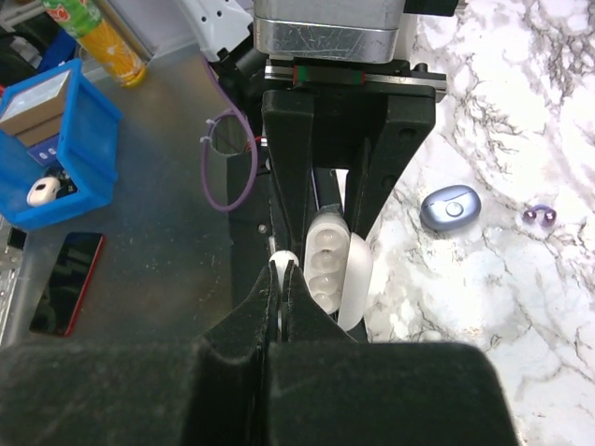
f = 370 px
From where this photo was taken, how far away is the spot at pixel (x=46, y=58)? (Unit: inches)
From the viewpoint of this photo, the spot at pixel (x=46, y=58) is 80.9 in away.
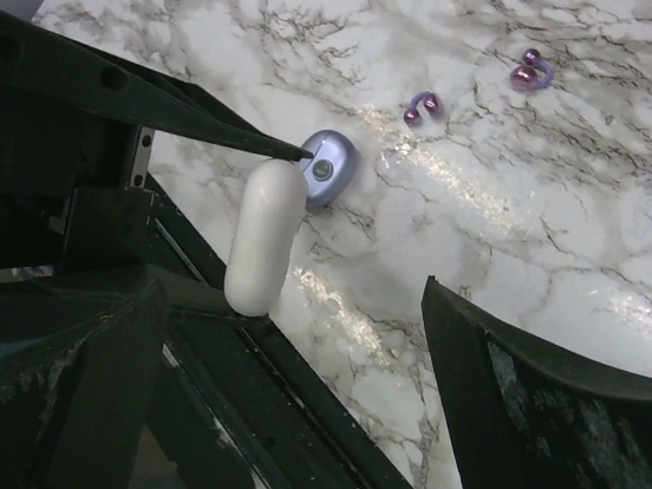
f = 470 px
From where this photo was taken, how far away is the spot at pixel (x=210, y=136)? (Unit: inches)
From the viewpoint of this photo, the spot at pixel (x=210, y=136) is 6.9 in away.
